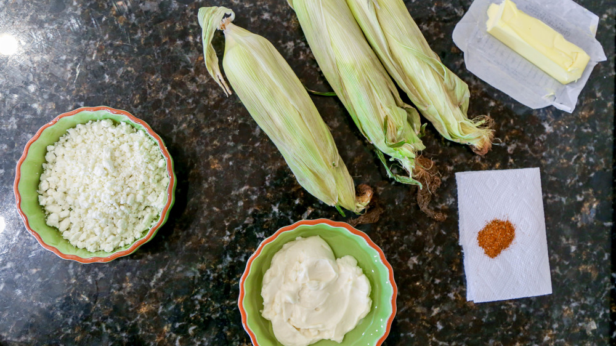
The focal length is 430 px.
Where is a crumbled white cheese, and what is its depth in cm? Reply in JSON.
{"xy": [103, 185], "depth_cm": 41.0}
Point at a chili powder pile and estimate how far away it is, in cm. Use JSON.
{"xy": [496, 237], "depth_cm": 46.1}
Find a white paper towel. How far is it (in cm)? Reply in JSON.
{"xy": [523, 247], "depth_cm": 46.9}
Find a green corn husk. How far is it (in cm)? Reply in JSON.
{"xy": [279, 108], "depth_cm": 42.9}
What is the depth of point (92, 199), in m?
0.411
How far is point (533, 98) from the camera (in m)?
0.474
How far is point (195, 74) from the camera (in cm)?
47.3
